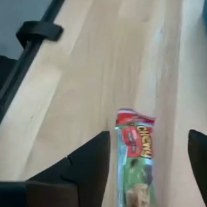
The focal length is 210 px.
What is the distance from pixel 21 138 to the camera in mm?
233

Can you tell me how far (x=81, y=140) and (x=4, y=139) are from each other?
0.082 meters

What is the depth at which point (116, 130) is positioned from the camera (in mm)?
225

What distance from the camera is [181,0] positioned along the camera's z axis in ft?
1.082

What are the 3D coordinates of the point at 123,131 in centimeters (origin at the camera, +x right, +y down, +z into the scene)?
(1.9, 2.7, 20.1)

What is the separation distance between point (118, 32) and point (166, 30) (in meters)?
0.070

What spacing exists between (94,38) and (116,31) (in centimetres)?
3.4

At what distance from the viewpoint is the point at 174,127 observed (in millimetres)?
220

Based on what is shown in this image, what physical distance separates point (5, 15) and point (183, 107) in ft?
4.816

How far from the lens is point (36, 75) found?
0.277 metres

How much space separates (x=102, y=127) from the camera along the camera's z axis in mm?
229

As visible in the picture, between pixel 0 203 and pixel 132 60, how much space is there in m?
0.253

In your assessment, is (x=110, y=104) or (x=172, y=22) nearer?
(x=110, y=104)

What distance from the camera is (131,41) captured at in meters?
0.292

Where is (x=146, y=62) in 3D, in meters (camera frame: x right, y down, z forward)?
(0.056, -0.053, 0.270)

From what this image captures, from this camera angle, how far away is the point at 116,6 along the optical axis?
1.098ft

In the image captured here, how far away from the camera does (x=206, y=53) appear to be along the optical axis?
0.268 m

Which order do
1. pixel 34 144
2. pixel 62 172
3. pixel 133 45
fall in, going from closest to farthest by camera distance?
pixel 62 172 → pixel 34 144 → pixel 133 45

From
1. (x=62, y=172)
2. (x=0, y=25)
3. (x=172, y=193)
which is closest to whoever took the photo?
(x=62, y=172)

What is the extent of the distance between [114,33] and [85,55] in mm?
57

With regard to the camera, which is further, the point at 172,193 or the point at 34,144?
the point at 34,144

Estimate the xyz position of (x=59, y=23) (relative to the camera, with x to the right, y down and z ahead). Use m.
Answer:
(-0.065, -0.119, 0.324)
